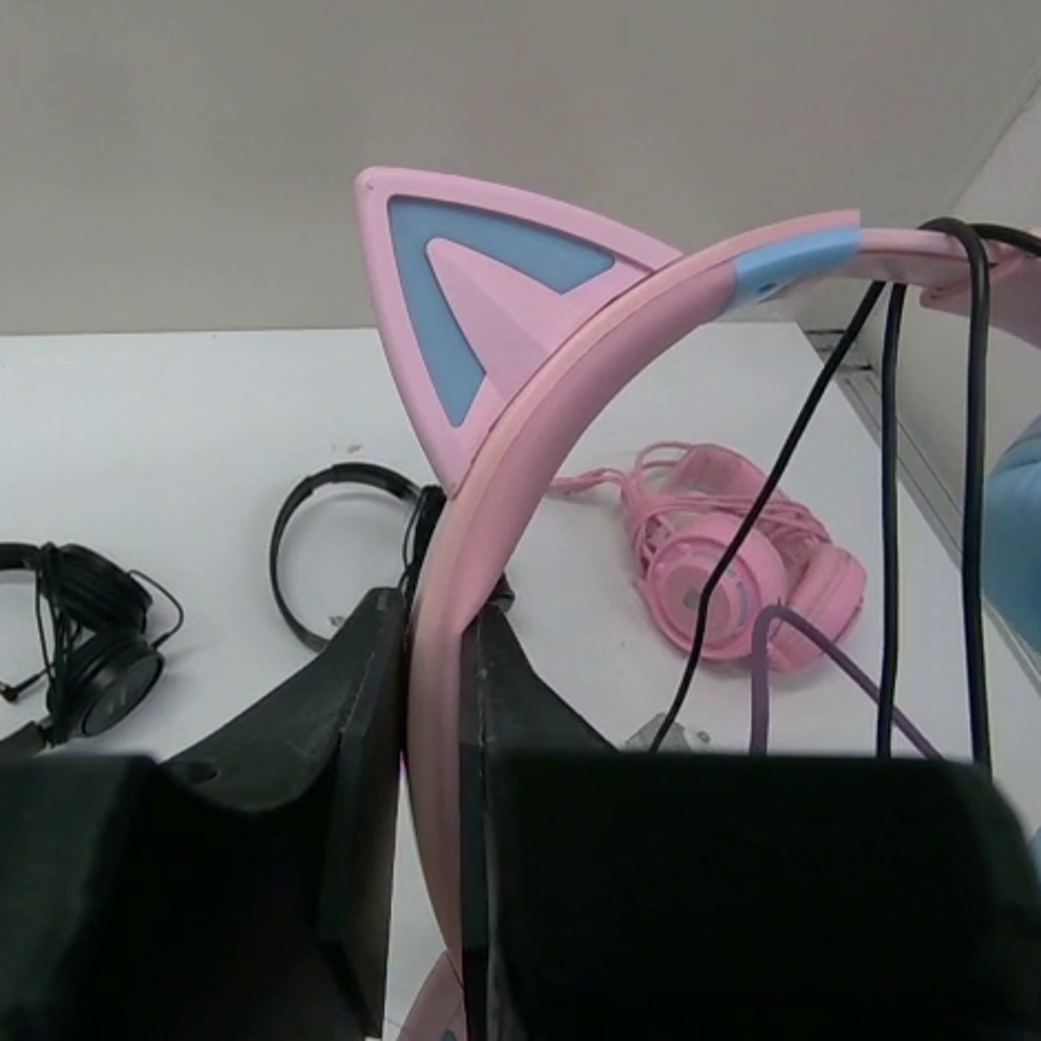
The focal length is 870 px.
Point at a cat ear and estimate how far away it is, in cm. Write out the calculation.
Location: (487, 272)
Opposite edges: (361, 179), (546, 356)
Span in the image = √((546 − 361)² + (356 − 179)²) = 256 px
Real span ≈ 4.1 cm
Distance = focal length × real span ÷ span in the image = 870 × 4.1 ÷ 256 = 13.9 cm
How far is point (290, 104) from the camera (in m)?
0.607
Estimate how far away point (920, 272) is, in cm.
15.6
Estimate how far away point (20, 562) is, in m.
0.569
